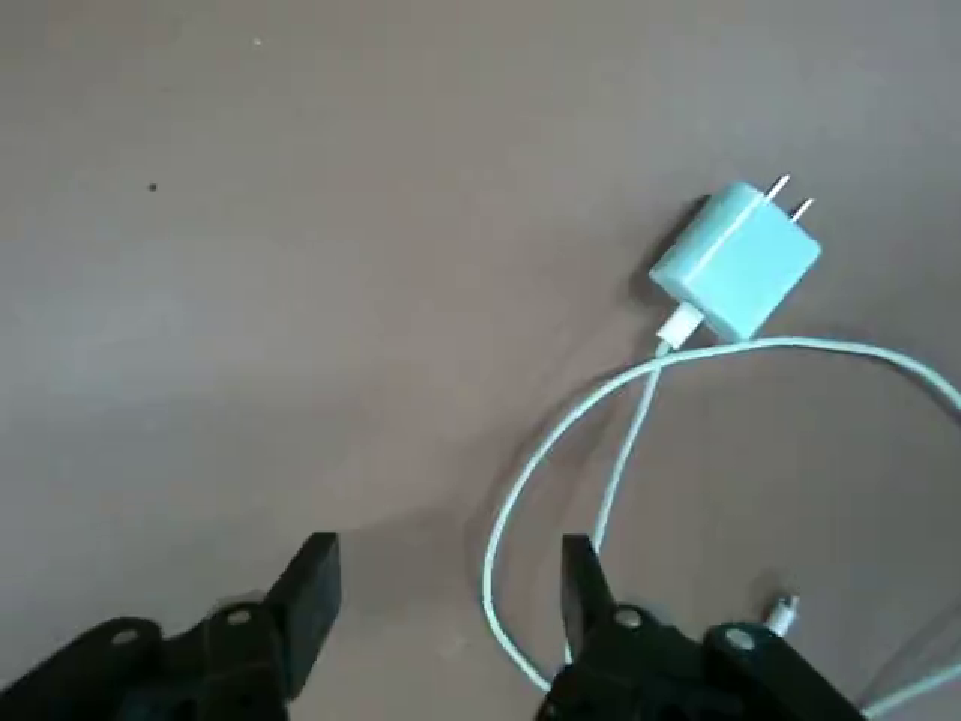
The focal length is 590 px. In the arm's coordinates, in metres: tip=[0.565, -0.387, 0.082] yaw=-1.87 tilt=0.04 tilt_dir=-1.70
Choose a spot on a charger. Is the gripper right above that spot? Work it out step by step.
Charger: at (742, 254)
Going straight down, the gripper lands at: (459, 467)
Gap right in the picture ≈ 0.101 m
Gap up in the picture ≈ 0.084 m
Picture right, in the arm's axes = (cos(yaw), sin(yaw)) = (cos(-1.87), sin(-1.87)) = (-0.295, -0.956)
Picture up, in the arm's axes = (-sin(yaw), cos(yaw)) = (0.956, -0.295)
Move = gap right · picture right + gap up · picture up = 0.101 · (-0.295, -0.956) + 0.084 · (0.956, -0.295) = (0.051, -0.121) m
New position = tip + move = (0.565, -0.387) + (0.051, -0.121) = (0.616, -0.508) m
Length of the move = √(0.051² + (-0.121)²) = 0.131 m
Lined up (within 0.02 m)? 0.131 ≥ 0.02, so no
